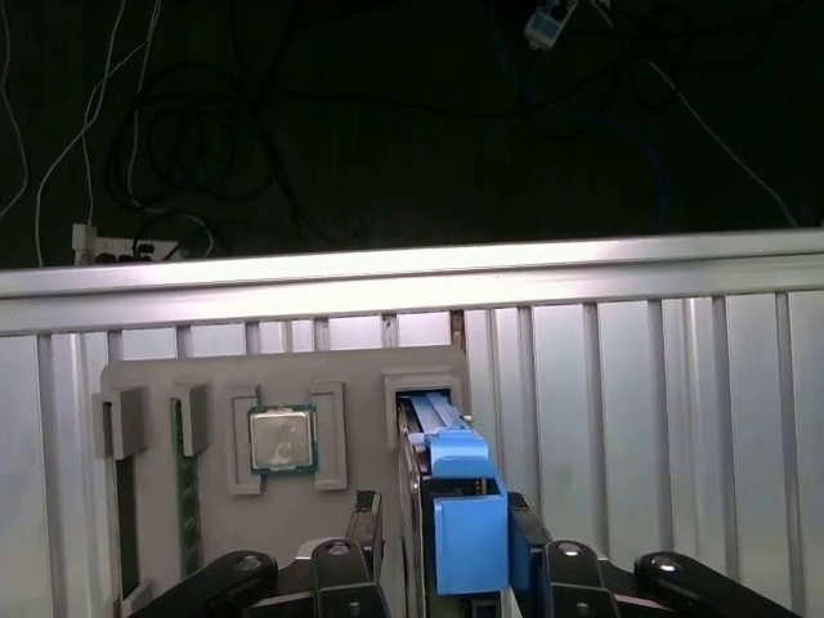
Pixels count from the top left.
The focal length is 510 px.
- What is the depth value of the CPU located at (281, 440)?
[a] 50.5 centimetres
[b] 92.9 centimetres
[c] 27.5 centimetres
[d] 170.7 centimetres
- c
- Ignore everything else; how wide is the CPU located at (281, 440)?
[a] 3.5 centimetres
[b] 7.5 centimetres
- a
